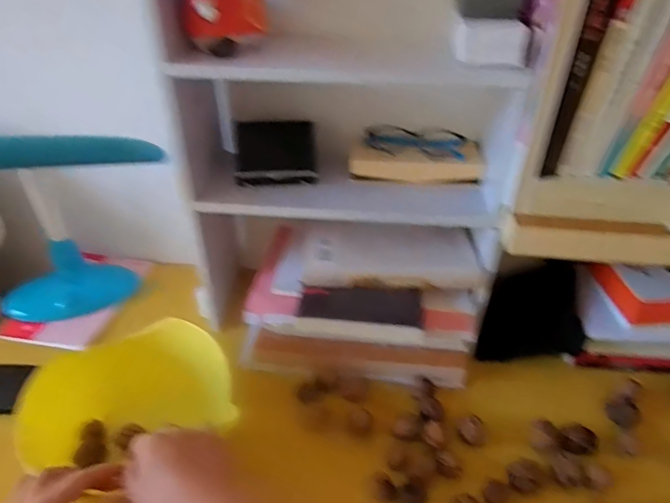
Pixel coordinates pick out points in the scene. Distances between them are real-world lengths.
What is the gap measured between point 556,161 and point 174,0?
1.387 ft

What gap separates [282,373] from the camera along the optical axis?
0.629 m

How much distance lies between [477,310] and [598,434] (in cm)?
19.4

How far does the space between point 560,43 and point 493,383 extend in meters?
0.414

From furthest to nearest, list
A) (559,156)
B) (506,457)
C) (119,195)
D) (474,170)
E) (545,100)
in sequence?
(119,195), (474,170), (506,457), (559,156), (545,100)

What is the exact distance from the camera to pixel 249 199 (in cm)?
60.9

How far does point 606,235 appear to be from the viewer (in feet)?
1.735

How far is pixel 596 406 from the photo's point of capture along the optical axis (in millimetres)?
589

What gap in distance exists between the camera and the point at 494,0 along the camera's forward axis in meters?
0.475

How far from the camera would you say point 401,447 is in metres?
0.563

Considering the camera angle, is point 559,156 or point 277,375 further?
point 277,375

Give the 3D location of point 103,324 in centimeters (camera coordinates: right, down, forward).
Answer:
(-35.2, 11.1, 73.7)

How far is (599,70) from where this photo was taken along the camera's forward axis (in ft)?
1.493

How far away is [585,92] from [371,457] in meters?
0.445

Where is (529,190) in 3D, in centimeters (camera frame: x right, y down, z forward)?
(20.4, -6.4, 50.7)

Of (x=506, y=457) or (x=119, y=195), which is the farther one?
(x=119, y=195)

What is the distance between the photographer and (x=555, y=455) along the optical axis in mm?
543

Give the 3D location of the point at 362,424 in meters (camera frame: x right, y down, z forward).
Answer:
(0.033, 0.209, 0.584)

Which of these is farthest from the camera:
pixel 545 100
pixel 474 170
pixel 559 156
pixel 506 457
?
pixel 474 170

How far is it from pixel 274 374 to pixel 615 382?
0.432 meters

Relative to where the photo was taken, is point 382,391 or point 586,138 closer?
point 586,138

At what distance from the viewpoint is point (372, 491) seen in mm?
519

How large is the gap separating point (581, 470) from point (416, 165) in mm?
394
